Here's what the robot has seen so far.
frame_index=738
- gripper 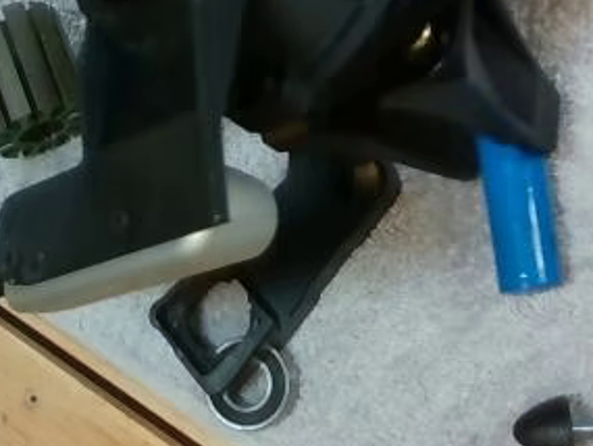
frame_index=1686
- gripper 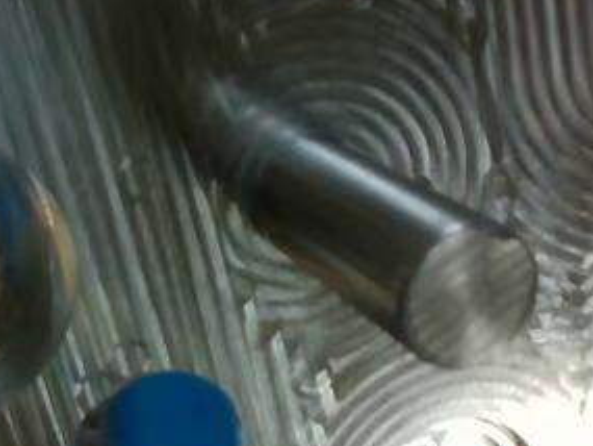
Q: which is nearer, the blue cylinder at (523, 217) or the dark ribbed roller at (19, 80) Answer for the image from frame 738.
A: the blue cylinder
